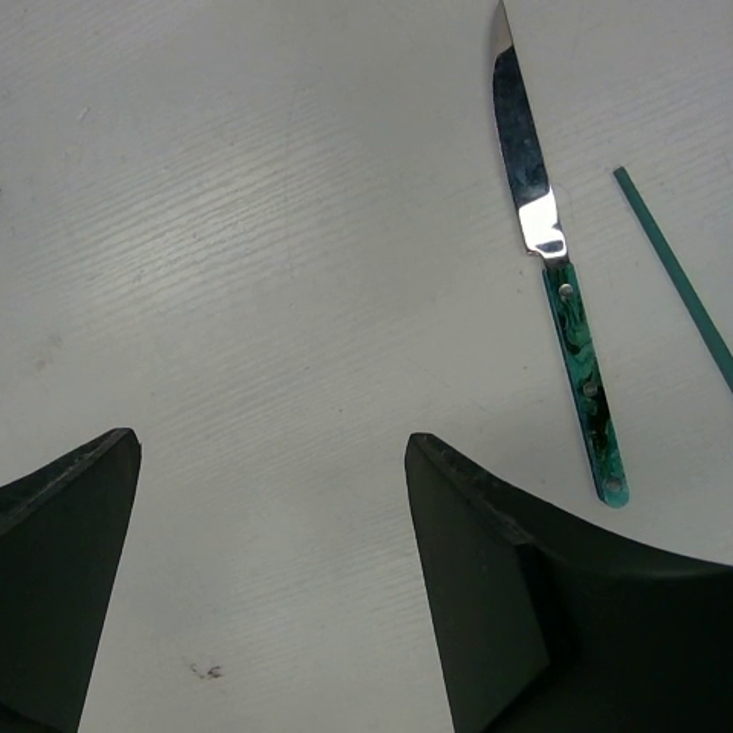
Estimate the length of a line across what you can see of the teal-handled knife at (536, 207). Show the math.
Real span ~ 22.3 cm
Endpoints: (491, 39), (616, 505)
Apparent span = sqrt((616 - 491)**2 + (505 - 39)**2) = 482 px
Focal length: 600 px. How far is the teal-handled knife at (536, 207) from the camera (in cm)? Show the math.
Depth = focal length * real span / apparent span = 600 * 22.3 / 482 = 27.8 cm
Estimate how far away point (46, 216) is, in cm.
30.2
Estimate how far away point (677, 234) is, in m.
0.267
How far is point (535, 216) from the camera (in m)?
0.273
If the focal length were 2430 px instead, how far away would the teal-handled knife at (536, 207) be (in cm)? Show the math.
Depth = focal length * real span / apparent span = 2430 * 22.3 / 482 = 112.4 cm
